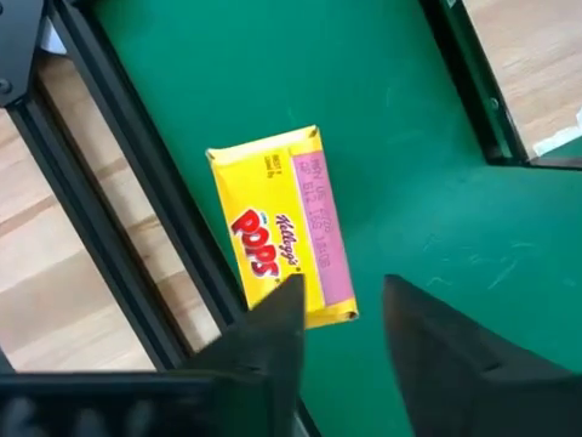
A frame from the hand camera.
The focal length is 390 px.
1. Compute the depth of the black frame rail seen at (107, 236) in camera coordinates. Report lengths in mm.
I'd estimate 266mm.
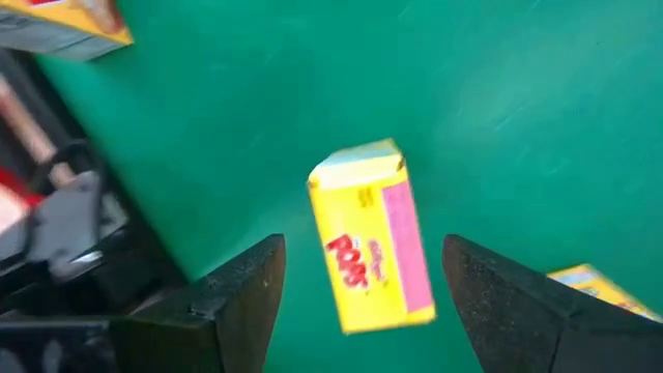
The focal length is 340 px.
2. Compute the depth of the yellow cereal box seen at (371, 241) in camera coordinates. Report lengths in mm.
I'd estimate 134mm.
